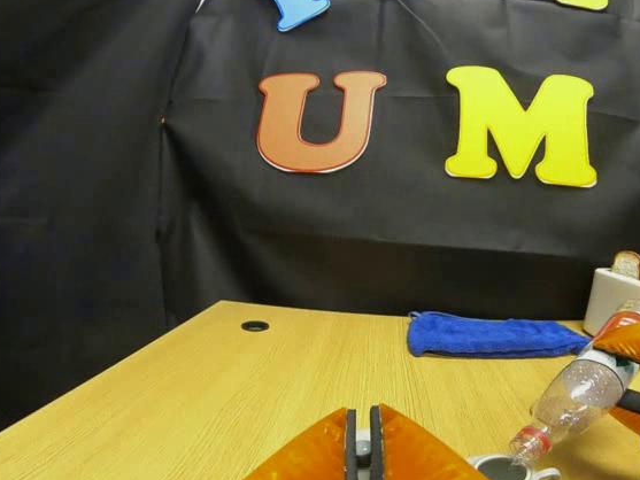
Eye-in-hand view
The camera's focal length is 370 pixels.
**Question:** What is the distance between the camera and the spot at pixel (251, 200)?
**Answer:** 85.6 cm

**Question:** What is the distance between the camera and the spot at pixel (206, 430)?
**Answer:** 33.1 cm

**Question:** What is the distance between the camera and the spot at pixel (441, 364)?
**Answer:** 52.1 cm

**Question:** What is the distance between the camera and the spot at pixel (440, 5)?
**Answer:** 74.4 cm

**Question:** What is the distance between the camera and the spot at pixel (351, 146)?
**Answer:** 80.9 cm

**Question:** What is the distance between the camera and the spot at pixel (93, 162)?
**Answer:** 73.0 cm

